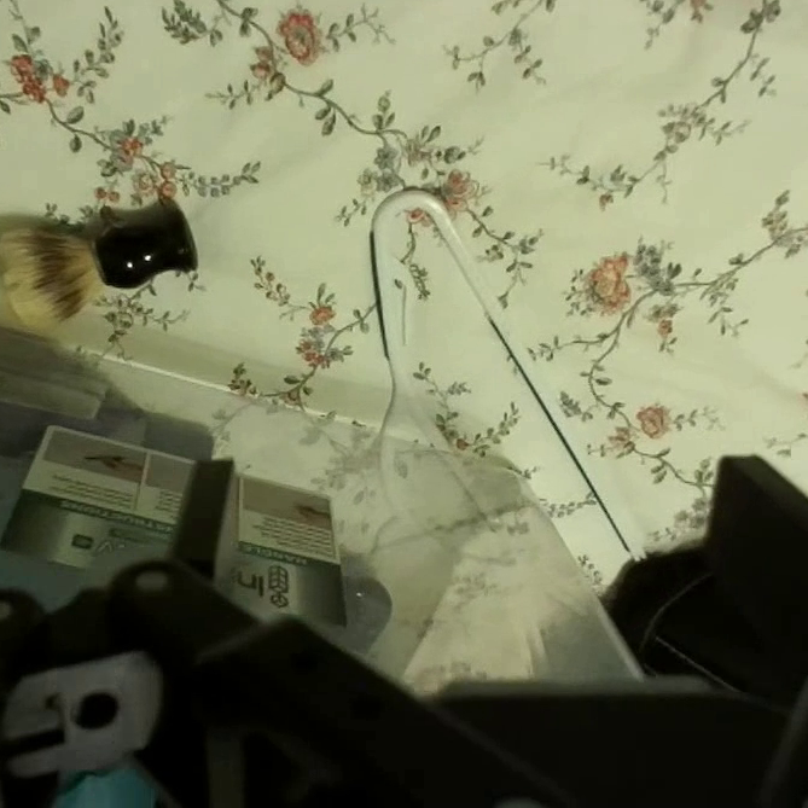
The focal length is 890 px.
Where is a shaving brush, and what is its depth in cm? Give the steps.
Position in the image: (133, 244)
Endpoints: (4, 284), (193, 241)
Size in pixels = √((193 - 4)² + (284 - 241)²) = 194 px
True size ≈ 10.3 cm
Distance = focal length × true size / size in pixels = 890 × 10.3 / 194 = 47.3 cm
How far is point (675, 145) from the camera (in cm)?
49.0
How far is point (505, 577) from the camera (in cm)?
58.4
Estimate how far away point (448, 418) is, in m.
0.58
